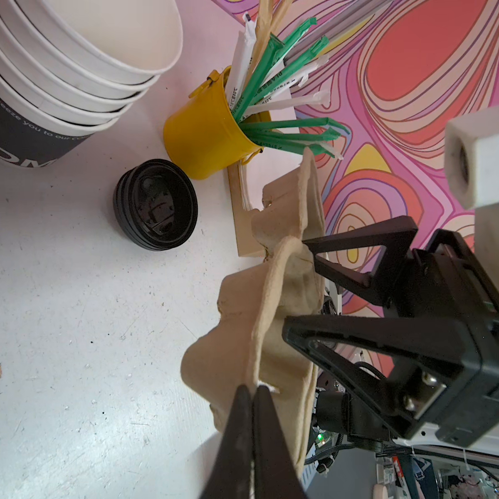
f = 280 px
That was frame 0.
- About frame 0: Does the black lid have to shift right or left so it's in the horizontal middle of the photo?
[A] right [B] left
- [A] right
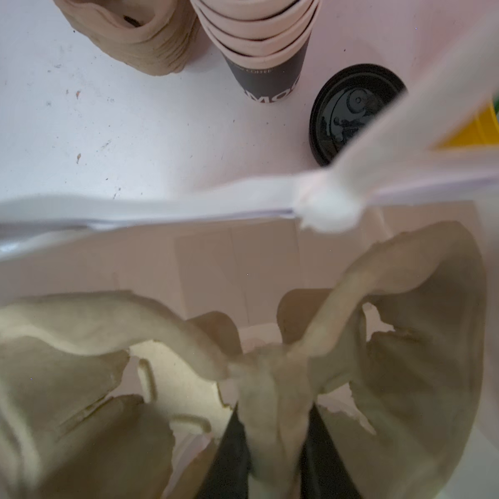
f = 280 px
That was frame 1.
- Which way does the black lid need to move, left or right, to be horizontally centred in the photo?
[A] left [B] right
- [A] left
